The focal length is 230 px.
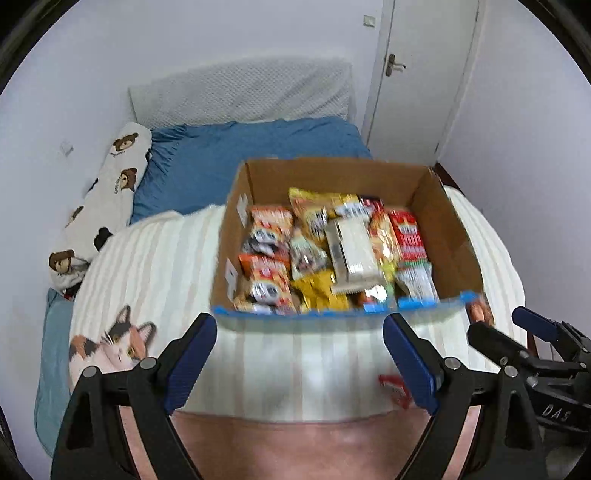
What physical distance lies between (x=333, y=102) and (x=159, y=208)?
125.8cm

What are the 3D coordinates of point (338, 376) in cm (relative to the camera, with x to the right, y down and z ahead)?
(5.6, 18.0, 26.6)

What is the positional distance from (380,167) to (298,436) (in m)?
0.426

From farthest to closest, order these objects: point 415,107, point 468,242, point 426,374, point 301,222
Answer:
point 415,107, point 301,222, point 468,242, point 426,374

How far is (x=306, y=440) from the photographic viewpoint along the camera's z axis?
0.210 m

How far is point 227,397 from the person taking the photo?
0.244 m

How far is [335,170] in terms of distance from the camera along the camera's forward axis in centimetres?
38.2

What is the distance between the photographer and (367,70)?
4.035 ft

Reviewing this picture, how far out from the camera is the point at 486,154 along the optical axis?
4.304 ft

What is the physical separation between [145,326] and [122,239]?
20.7cm

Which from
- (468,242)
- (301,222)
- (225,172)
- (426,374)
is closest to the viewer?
(426,374)

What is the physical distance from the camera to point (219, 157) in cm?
114.2

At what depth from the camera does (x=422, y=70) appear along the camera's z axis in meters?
1.203

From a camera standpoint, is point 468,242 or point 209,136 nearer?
point 468,242

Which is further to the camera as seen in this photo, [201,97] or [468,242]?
[201,97]

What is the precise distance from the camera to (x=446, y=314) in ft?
0.881

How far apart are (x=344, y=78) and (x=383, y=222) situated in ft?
4.498

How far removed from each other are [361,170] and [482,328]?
1.048ft

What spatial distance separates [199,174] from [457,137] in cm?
208.0

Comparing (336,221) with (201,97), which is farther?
(201,97)

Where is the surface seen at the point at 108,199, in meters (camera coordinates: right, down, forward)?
(-0.873, -0.200, 0.820)

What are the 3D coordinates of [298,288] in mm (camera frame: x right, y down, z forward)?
(5, 72, 340)

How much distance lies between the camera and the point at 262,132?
1291 millimetres
